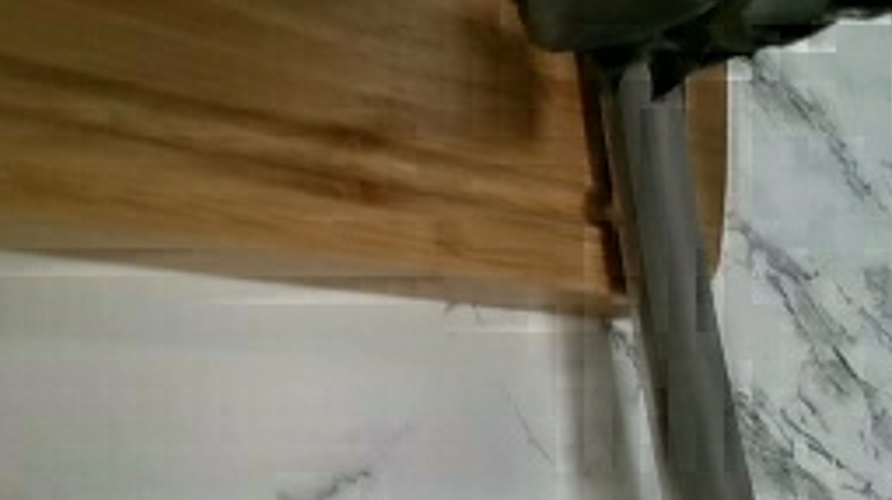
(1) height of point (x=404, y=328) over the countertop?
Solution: 0.0 cm
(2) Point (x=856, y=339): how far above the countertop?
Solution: 0.0 cm
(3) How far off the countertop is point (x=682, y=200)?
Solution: 3.7 cm
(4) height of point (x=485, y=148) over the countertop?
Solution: 2.0 cm
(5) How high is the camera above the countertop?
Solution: 17.3 cm
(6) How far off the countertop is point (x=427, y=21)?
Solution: 2.0 cm
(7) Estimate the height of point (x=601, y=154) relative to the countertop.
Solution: 2.0 cm
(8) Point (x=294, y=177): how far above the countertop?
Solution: 1.9 cm
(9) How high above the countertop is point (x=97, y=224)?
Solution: 1.8 cm
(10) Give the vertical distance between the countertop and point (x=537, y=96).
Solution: 2.0 cm
